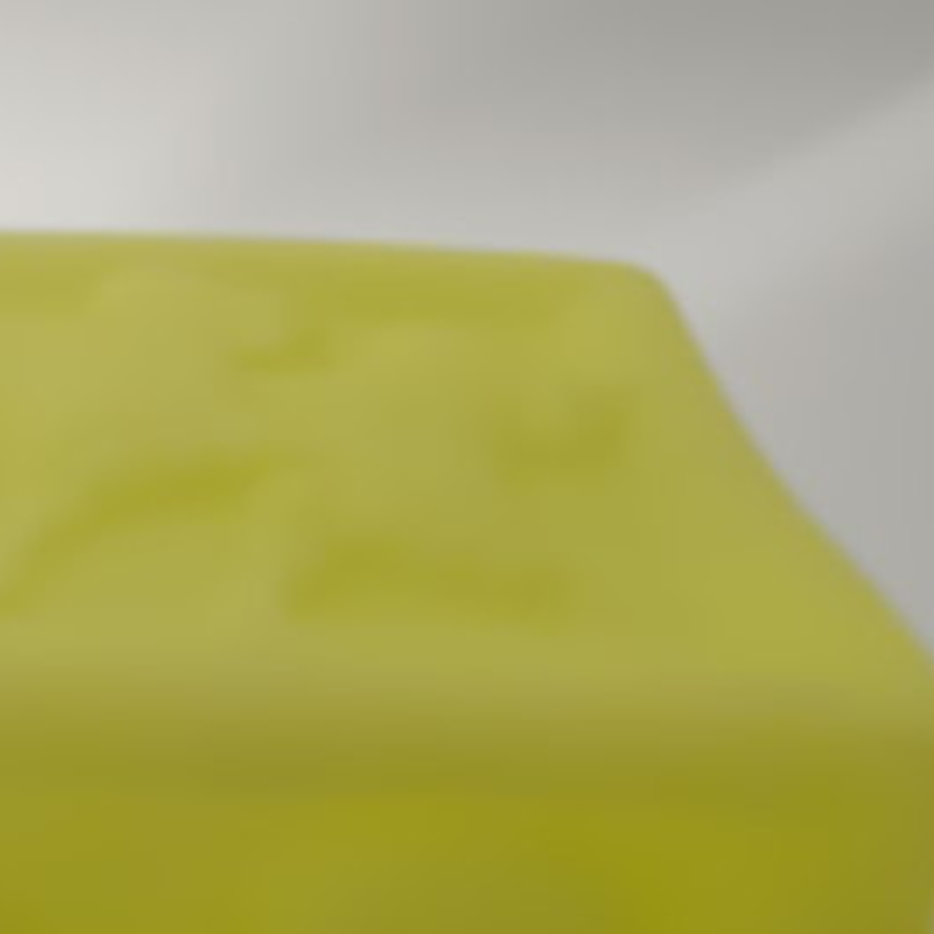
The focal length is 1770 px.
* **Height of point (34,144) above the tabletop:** 0.000 metres.
